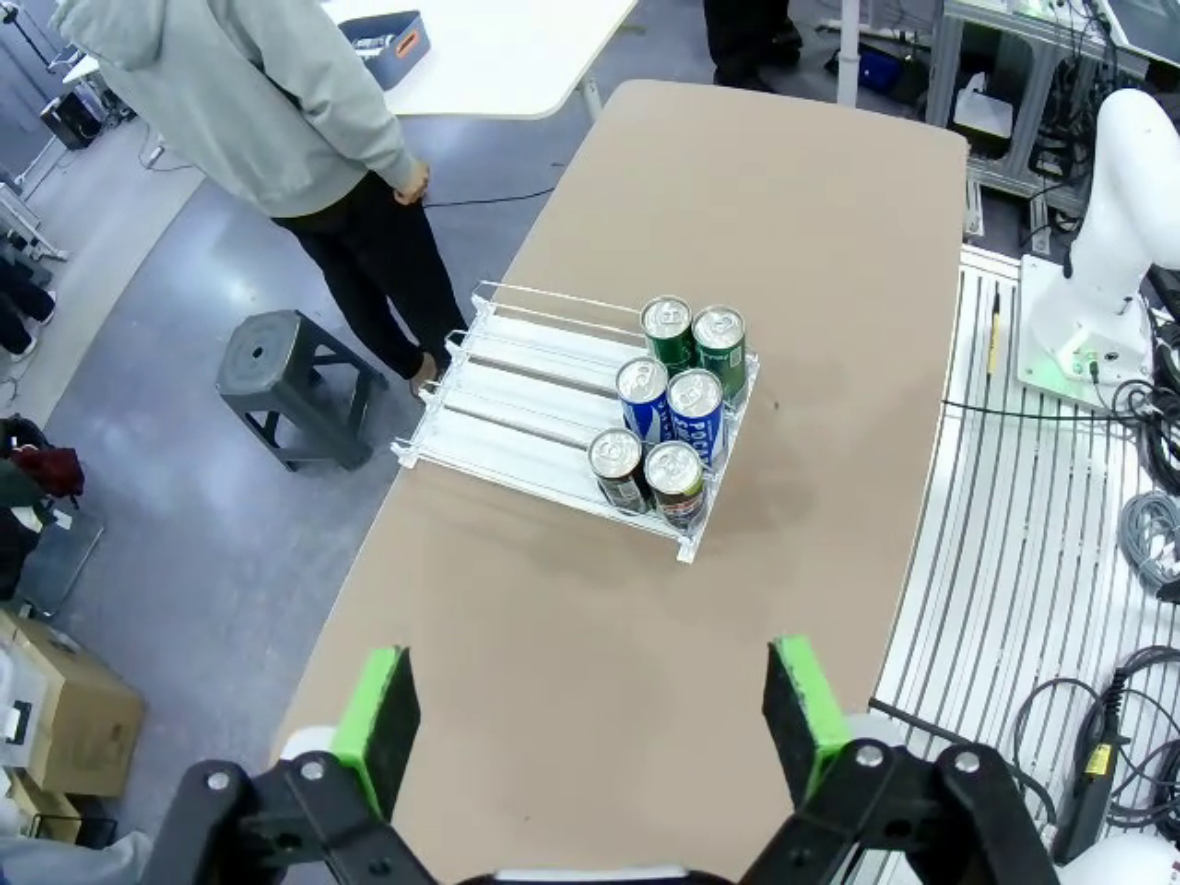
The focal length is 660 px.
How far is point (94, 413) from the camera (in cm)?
231.5
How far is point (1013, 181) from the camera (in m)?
1.688
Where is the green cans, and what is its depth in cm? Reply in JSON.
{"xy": [719, 353], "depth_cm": 62.2}
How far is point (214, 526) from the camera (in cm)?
191.9
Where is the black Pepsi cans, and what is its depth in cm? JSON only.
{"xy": [677, 483], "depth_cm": 59.0}
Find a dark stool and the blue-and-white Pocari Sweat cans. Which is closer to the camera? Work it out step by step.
Dark stool: at (286, 378), depth: about 156.5 cm
Blue-and-white Pocari Sweat cans: at (696, 415), depth: about 59.4 cm
Compare the depths: 59.4 < 156.5
Closer: blue-and-white Pocari Sweat cans
